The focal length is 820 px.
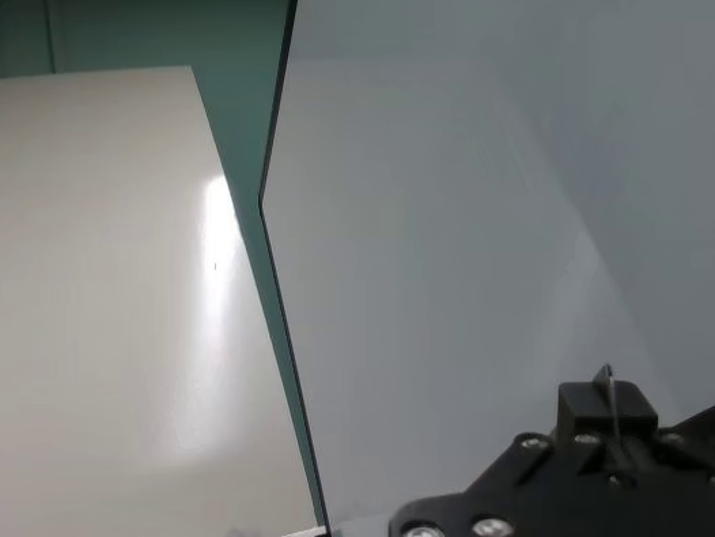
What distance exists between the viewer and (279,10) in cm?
224.1

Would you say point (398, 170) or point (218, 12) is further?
point (218, 12)

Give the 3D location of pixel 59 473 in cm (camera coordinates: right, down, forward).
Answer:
(-47.3, 32.6, 133.8)

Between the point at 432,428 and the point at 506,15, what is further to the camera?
the point at 432,428

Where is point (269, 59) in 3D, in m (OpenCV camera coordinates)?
(-0.228, -0.546, 2.164)

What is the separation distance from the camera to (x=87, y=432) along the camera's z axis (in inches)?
54.72

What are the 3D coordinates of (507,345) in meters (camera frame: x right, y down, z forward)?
(0.071, 0.037, 0.386)

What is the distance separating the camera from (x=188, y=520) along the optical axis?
131.4cm

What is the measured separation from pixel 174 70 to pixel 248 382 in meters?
0.909

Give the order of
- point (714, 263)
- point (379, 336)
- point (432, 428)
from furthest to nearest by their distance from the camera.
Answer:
point (379, 336) > point (432, 428) > point (714, 263)

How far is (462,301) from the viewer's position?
0.431 m

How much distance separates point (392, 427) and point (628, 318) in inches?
12.77

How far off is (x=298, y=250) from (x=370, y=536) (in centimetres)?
29.4

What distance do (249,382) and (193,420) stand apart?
0.392 feet

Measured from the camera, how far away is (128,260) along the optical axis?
163.4 cm

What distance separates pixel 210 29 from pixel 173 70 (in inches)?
7.89

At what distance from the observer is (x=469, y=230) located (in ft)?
1.349

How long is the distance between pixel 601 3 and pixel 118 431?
4.161 feet

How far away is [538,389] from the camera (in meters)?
0.361

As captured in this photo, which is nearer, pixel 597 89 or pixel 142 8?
pixel 597 89

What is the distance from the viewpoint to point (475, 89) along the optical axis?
384 mm

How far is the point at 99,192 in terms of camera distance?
174.1cm

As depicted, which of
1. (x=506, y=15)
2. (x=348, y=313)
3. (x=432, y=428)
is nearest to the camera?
(x=506, y=15)
